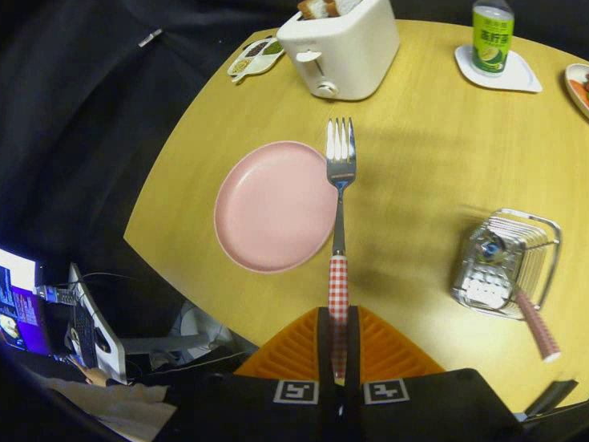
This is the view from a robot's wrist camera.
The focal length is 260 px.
Query: How much farther from the camera is the spot at pixel [232, 313] than the toaster at [343, 46]? (in centimeters) Just the number.
Result: 12.2
Query: camera to the round wooden table at [431, 174] distance pls
(in centimeters) Just the number.
Result: 29.9
Query: Verify: the spot at pixel [529, 90] has smaller depth from the camera than the spot at pixel [418, 361]. Reply YES or NO.
Result: NO
Query: Depth of the spot at pixel [393, 139] from the viewer? (in centimeters) Just the number.
Result: 33.6
Query: Let me know the depth of the spot at pixel [472, 56]. (in centimeters) Just the number.
Result: 27.4
Query: Which one is more distant from the lens: the spot at pixel [407, 107] or the spot at pixel [419, 242]?
Result: spot at pixel [407, 107]
Query: need distance the round wooden table at [431, 174] to the spot at pixel [418, 361]
(in centimeters) Just the number.
Result: 28.6
